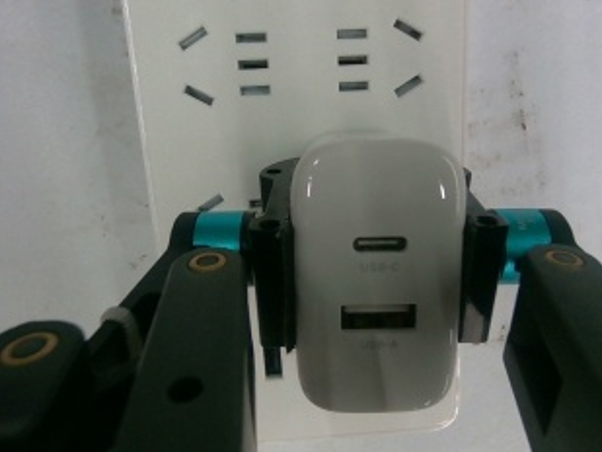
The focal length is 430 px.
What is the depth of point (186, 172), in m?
0.112
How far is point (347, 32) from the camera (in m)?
0.106
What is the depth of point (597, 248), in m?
0.154
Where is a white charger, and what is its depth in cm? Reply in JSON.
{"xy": [376, 193], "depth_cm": 8.2}
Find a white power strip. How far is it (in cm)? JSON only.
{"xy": [273, 65], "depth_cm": 10.7}
